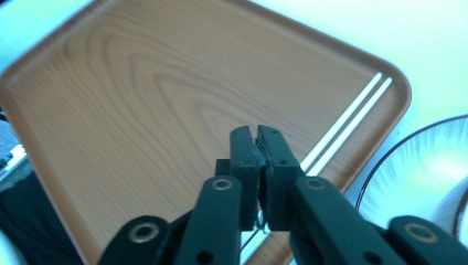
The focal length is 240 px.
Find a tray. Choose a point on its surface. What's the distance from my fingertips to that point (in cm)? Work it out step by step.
Where the fingertips would meet: pixel (252, 146), depth ≈ 11.2 cm
Tray: pixel (129, 95), depth ≈ 24.3 cm
Forward = object depth − fingertip depth = 24.3 − 11.2 = 13.1 cm
Right of the fingertips ≈ -11.4 cm
Down from the fingertips ≈ -4.4 cm
Distance = √(forward² + right² + down²) = √(13.1² + (-11.4)² + (-4.4)²) = 17.9 cm
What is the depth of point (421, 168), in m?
0.152
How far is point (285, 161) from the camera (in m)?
0.080
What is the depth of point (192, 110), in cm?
21.9
